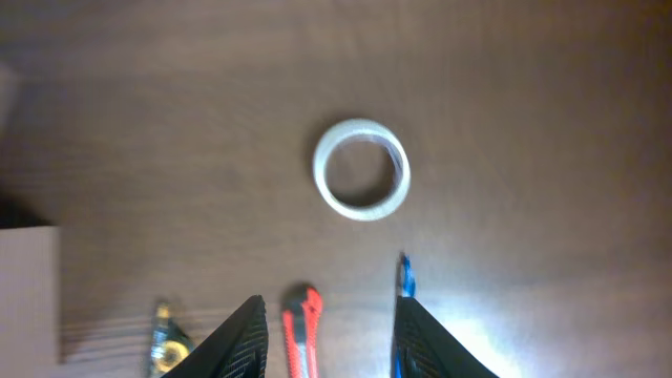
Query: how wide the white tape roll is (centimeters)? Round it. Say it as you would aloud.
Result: nine centimetres
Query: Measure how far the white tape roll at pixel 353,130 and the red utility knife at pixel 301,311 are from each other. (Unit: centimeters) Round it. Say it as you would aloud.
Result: eighteen centimetres
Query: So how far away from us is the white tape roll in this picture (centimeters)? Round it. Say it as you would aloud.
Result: thirty-four centimetres
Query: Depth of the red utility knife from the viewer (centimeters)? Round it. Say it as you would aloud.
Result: thirty-three centimetres
